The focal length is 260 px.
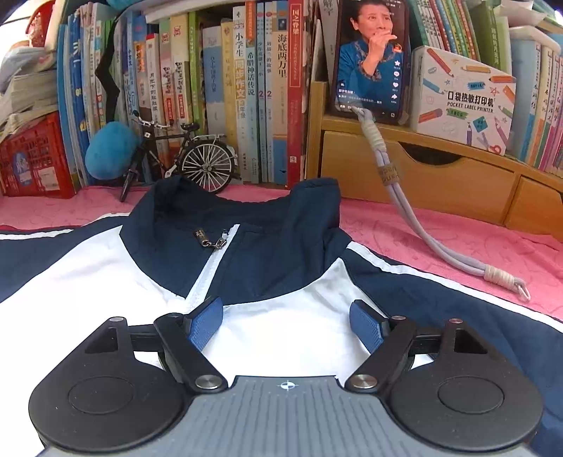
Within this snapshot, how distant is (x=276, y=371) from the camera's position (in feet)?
0.392

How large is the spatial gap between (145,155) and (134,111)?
0.206ft

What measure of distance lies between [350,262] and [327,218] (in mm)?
36

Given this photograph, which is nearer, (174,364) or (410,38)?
(174,364)

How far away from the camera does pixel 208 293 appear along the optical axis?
0.162 meters

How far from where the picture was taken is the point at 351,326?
133mm

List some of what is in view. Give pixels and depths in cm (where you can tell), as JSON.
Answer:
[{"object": "matt textured pink cloth", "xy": [440, 239], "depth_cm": 22.1}, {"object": "jacket", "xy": [282, 225]}]

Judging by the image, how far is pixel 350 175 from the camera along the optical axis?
257 millimetres

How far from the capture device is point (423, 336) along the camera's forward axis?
81mm

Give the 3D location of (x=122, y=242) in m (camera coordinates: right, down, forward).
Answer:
(-0.133, -0.001, 0.183)

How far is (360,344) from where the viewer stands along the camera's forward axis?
5.03 inches

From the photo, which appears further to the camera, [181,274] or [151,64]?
[151,64]

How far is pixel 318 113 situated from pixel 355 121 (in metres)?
0.037

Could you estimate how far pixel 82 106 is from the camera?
246mm

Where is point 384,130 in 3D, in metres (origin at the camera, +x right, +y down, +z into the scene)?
(0.095, -0.110, 0.230)

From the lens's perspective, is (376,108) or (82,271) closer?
(82,271)

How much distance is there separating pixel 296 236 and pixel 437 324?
105 millimetres

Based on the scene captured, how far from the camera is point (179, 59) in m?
0.244
